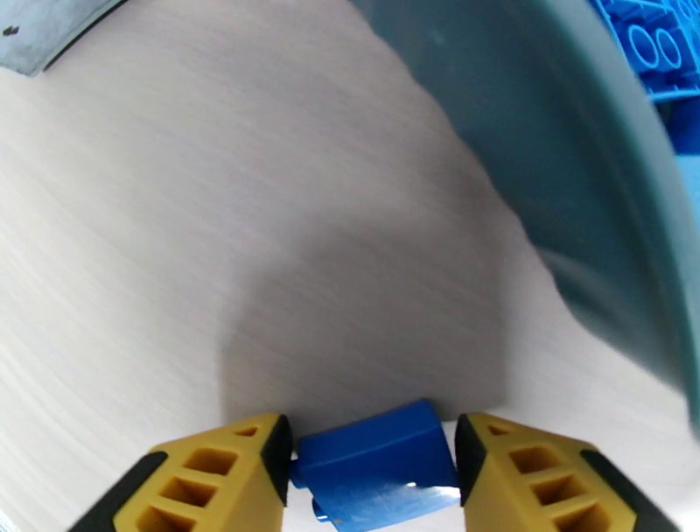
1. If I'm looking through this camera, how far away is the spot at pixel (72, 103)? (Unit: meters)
Roughly 0.076 meters
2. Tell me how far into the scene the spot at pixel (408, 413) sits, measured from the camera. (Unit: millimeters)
Roughly 86 millimeters
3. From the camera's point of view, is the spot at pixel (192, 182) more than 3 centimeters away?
Yes
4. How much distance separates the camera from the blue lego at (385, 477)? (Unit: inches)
Roughly 3.0 inches
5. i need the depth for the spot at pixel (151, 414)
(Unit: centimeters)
Roughly 8.8 centimeters
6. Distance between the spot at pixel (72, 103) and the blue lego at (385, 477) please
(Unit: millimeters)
Roughly 137 millimeters
